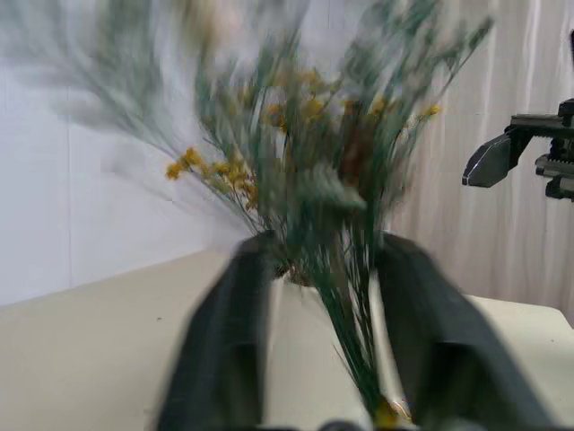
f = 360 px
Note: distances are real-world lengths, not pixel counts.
The vector from pixel (530, 276) to pixel (526, 40) has a length of 71 cm.
In the comparison between pixel (357, 106) and pixel (530, 276), the closer to the camera is pixel (357, 106).
From the viewpoint of this photo, pixel (526, 40) is 104 cm away.
Seen from the camera, pixel (256, 291) lies at a depth of 7 cm.
Pixel (391, 77) lies at roughly 9 cm from the camera.
Looking through the camera, pixel (380, 153) is about 9 cm away.
From where the picture was taken, pixel (309, 114) is about 9 cm away.
